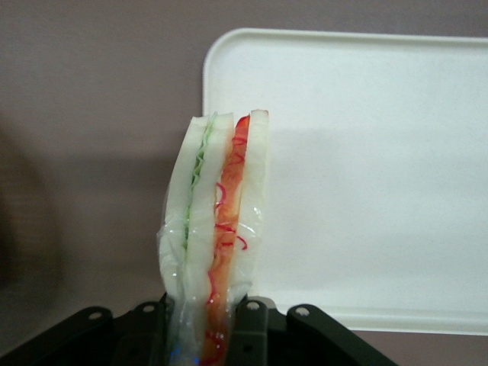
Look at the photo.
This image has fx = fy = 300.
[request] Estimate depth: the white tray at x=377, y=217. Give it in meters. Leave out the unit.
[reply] 0.273
